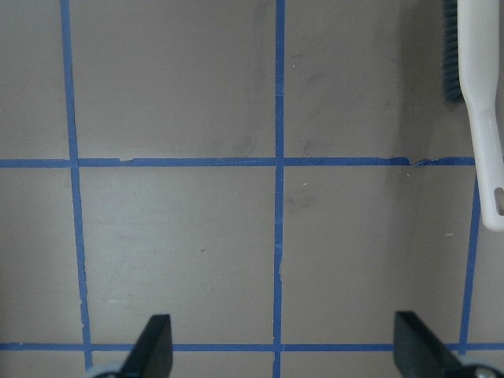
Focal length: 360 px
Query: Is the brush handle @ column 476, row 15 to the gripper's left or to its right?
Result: Right
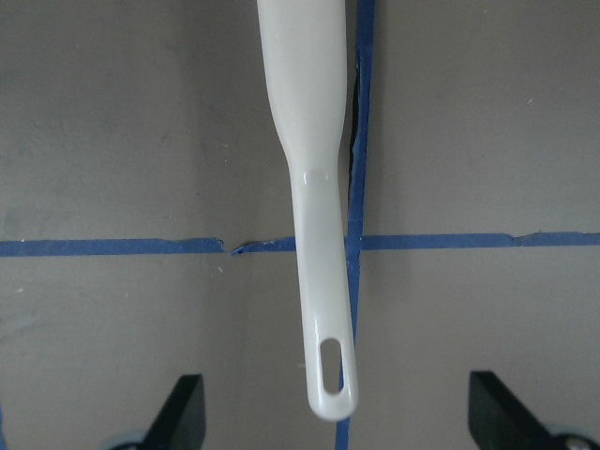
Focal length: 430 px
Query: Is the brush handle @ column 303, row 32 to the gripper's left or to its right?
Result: Left
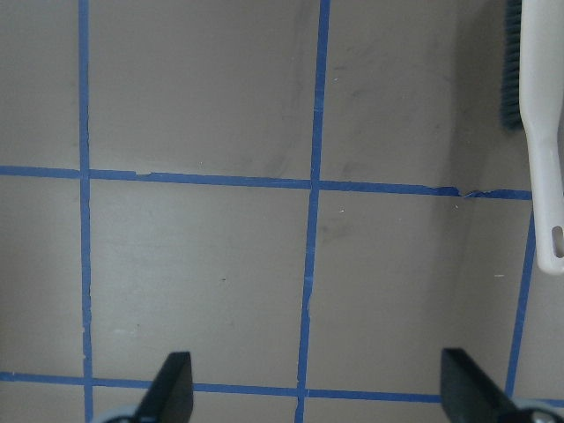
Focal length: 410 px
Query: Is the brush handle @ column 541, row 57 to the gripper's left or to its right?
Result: Right
